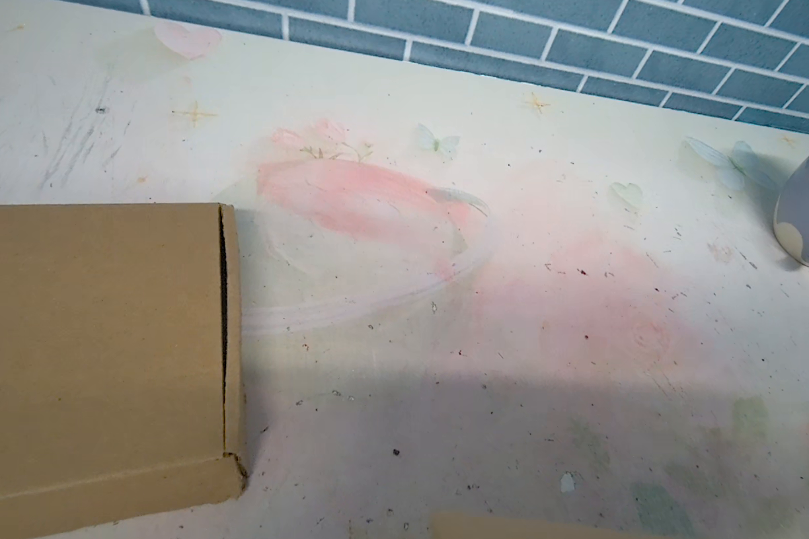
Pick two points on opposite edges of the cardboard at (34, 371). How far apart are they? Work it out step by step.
True size ≈ 14.9 cm
Edge pixels: (32, 206), (36, 535)
Apparent size = √((36 − 32)² + (535 − 206)²) = 329 px
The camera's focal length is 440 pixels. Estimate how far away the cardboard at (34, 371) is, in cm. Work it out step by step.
Depth = focal length × true size / apparent size = 440 × 14.9 / 329 = 19.9 cm
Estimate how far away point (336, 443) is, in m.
0.250
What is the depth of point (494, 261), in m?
0.350
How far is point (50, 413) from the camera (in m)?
0.186
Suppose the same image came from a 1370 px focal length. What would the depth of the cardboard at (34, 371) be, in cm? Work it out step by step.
Depth = focal length × true size / apparent size = 1370 × 14.9 / 329 = 62.0 cm
